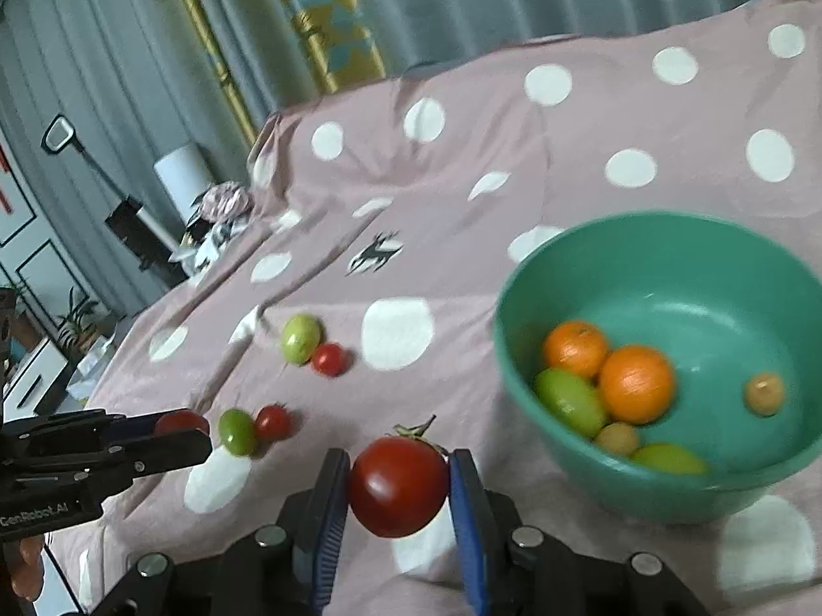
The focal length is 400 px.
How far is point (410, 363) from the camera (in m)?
0.317
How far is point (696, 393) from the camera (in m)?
0.200
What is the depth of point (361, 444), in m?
0.272
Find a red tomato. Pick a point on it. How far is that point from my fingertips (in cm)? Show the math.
Where the fingertips would meet: at (406, 471), depth ≈ 12.9 cm
Red tomato: at (398, 486), depth ≈ 10.4 cm
Ahead = object depth − fingertip depth = 10.4 − 12.9 = -2.5 cm
Right of the fingertips ≈ -0.2 cm
Down from the fingertips ≈ -0.3 cm
Straight-line distance = √(ahead² + right² + down²) = √((-2.5)² + (-0.2)² + (-0.3)²) = 2.5 cm
